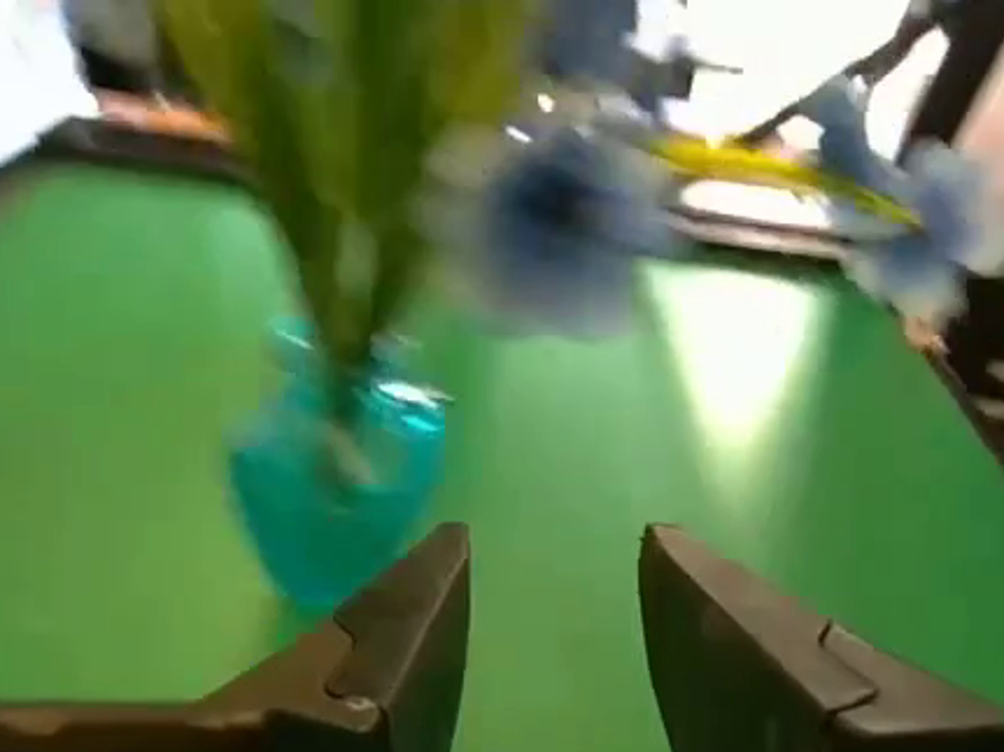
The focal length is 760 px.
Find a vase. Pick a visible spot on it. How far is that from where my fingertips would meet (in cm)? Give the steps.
Where the fingertips would meet: at (558, 558), depth ≈ 11.0 cm
Vase: at (334, 480), depth ≈ 26.6 cm
Forward = object depth - fingertip depth = 26.6 - 11.0 = 15.6 cm
Right of the fingertips ≈ -6.4 cm
Down from the fingertips ≈ 0.0 cm
Distance = √(forward² + right² + down²) = √(15.6² + (-6.4)² + 0.0²) = 16.9 cm
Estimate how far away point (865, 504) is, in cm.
43.3
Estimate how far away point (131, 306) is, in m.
0.483
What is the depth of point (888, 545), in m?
0.408
